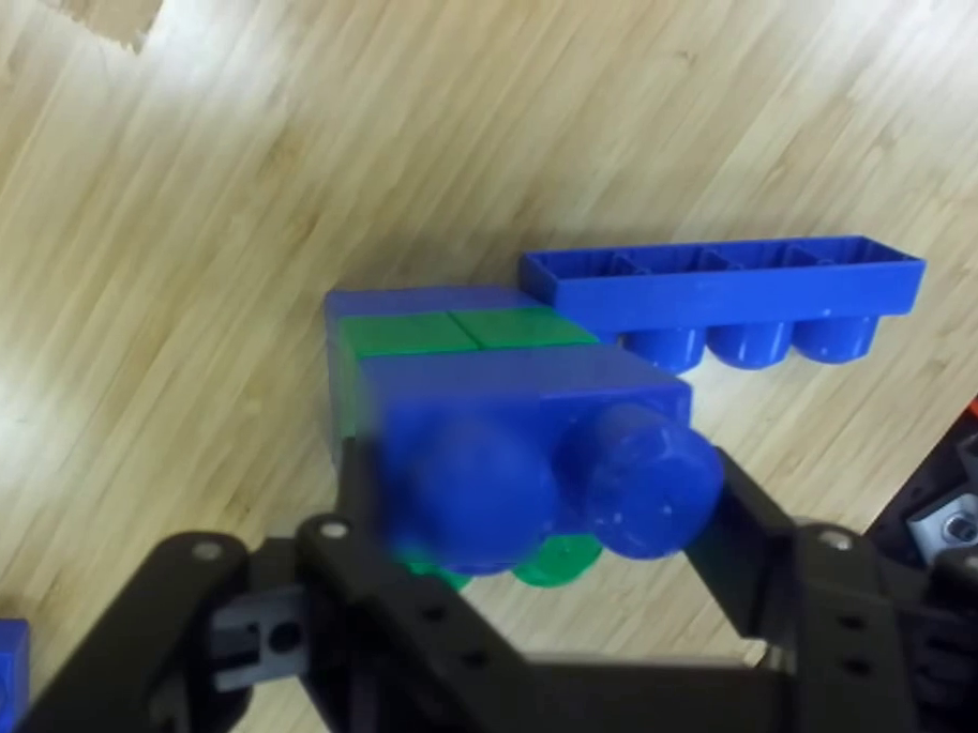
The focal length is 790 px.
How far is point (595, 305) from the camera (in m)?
0.24
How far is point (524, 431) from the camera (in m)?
0.15
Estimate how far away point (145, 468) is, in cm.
26.8
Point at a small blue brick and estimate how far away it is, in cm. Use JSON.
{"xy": [538, 442], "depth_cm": 15.2}
